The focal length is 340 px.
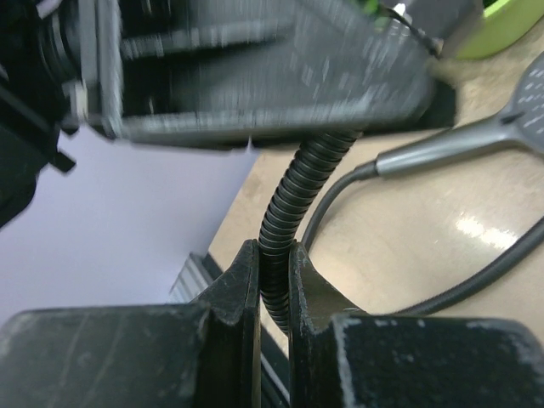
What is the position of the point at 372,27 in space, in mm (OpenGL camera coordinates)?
(19, 37, -68)

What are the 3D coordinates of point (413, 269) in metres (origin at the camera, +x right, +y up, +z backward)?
(0.136, -0.061, -0.337)

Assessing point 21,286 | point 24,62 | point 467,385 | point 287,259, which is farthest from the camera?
point 21,286

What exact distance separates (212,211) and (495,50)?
0.495 m

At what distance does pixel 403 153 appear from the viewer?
0.352 meters

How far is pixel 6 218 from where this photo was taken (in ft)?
0.581

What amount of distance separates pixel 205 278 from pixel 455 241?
1.412 feet

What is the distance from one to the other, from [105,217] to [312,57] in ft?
1.845

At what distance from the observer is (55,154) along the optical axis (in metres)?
0.176

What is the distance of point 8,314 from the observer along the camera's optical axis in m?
0.524

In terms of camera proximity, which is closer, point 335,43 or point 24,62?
point 335,43

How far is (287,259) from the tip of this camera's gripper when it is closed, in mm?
24

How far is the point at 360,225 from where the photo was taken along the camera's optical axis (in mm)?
401

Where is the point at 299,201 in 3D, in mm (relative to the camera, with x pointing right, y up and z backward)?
(7, 3, -119)

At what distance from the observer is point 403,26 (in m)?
0.069

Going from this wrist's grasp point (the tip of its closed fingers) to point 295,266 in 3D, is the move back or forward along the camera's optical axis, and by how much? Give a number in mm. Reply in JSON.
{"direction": "back", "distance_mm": 39}

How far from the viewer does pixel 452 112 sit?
0.090 meters

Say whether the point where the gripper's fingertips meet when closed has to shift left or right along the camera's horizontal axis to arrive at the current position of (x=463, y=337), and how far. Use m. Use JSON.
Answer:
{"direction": "right", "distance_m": 0.019}

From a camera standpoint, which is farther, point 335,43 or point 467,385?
point 335,43

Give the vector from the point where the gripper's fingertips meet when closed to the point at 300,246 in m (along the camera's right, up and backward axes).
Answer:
(0.010, 0.003, 0.015)

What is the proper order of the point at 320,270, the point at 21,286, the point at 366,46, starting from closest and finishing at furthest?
1. the point at 366,46
2. the point at 320,270
3. the point at 21,286

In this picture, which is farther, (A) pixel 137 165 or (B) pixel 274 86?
(A) pixel 137 165

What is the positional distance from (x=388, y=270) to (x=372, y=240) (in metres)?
0.042

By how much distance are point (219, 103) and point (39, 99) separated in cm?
13.3

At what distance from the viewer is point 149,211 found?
1.925ft

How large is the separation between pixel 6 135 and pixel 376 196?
1.135 feet

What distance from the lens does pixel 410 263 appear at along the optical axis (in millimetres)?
342
